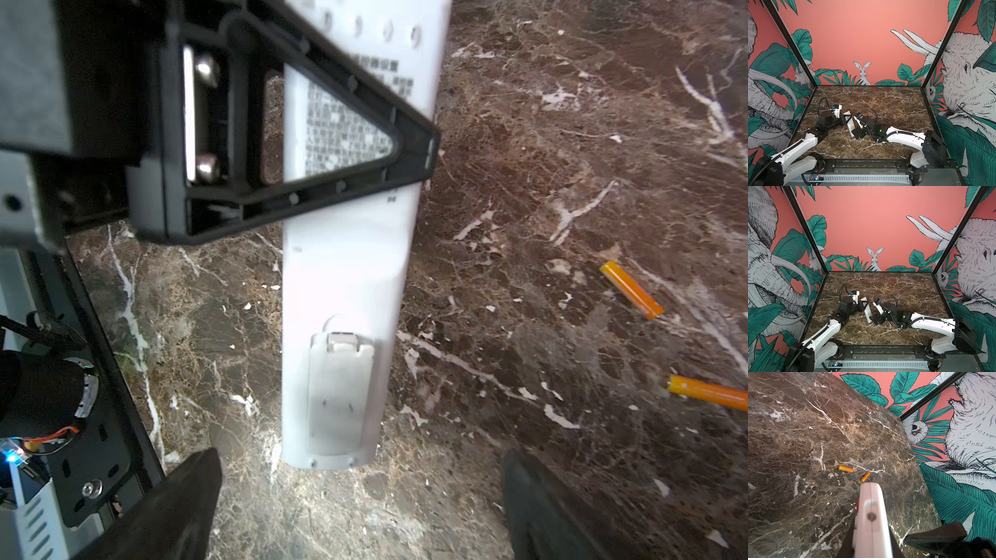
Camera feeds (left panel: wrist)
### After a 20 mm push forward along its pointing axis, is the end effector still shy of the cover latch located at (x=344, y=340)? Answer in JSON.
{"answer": true}

